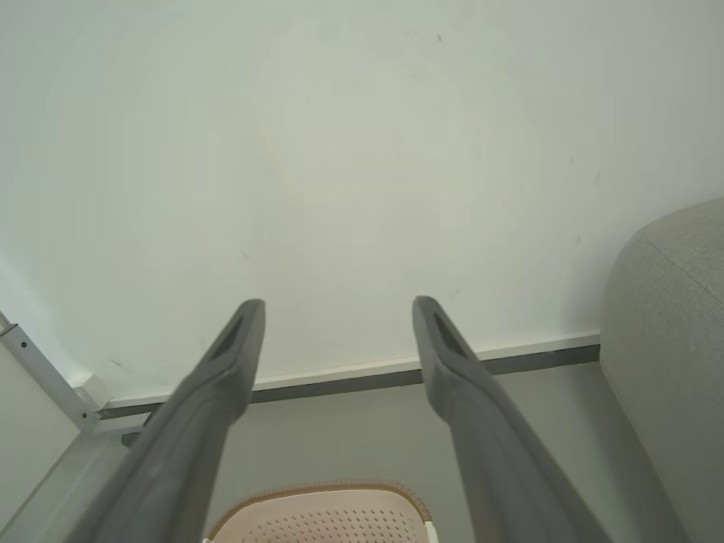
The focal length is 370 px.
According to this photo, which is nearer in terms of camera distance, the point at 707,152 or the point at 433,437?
the point at 707,152

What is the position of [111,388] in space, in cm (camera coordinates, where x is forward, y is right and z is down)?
(87.9, -63.2, 29.3)

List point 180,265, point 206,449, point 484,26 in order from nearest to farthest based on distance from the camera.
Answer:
1. point 206,449
2. point 484,26
3. point 180,265

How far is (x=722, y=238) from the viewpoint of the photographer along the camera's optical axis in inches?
14.02

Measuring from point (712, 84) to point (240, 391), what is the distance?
0.654 metres

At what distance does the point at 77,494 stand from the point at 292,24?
100.3cm

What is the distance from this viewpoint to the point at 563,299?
0.618 metres

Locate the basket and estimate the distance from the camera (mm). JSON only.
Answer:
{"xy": [321, 513], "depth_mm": 478}

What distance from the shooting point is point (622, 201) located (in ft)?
1.772

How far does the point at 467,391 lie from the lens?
0.268ft

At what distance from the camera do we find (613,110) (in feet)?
1.621

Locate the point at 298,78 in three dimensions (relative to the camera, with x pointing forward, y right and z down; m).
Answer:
(0.531, -0.089, -0.269)

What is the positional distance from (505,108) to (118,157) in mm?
613

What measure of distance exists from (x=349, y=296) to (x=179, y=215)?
0.333 m

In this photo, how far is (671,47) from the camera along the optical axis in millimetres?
455

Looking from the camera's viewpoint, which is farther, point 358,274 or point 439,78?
point 358,274

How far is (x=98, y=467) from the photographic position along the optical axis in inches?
31.22

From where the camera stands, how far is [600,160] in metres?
0.521
